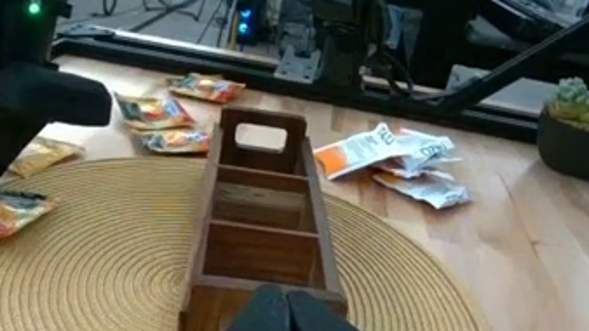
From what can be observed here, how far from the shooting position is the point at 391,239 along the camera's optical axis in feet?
1.464

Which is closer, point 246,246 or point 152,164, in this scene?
point 246,246

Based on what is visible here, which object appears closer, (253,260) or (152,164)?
(253,260)

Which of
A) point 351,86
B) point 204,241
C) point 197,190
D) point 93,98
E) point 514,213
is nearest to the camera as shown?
point 204,241

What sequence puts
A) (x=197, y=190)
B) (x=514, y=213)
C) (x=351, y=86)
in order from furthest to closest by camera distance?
1. (x=351, y=86)
2. (x=514, y=213)
3. (x=197, y=190)

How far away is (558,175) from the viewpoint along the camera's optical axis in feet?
2.136

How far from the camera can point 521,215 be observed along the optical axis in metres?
0.538

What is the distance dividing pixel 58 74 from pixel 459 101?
54.5 cm

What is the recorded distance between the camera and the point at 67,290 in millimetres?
313

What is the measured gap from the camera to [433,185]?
552 millimetres

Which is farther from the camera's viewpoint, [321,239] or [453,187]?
[453,187]

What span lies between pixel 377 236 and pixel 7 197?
27.9 centimetres

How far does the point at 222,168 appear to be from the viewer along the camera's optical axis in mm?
381

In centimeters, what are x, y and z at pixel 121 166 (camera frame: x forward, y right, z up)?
(47.0, -14.8, -0.1)

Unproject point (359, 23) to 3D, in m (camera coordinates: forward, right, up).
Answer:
(0.697, 0.075, 0.167)

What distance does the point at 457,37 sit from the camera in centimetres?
98.0

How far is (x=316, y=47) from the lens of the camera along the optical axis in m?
0.754

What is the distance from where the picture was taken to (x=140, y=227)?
0.391m

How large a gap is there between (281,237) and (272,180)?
7.0 cm

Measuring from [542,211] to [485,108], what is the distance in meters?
0.247

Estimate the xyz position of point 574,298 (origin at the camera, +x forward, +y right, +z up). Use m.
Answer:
(0.419, 0.200, -0.097)

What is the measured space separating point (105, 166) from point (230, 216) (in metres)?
0.152
